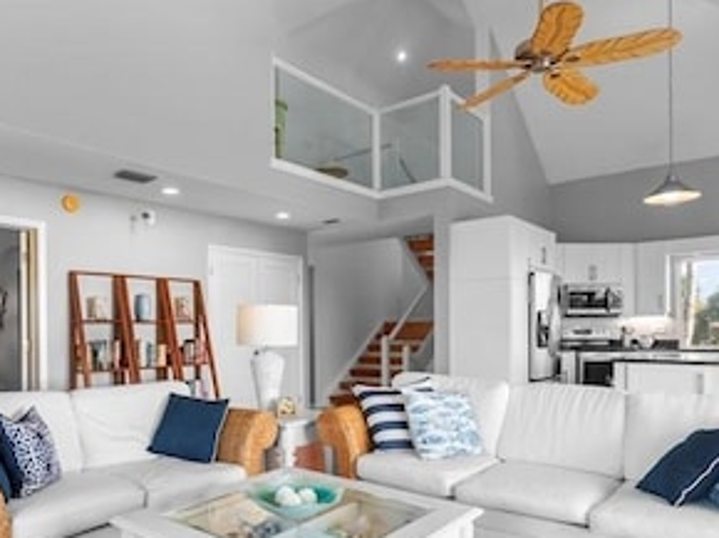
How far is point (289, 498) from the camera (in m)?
2.340
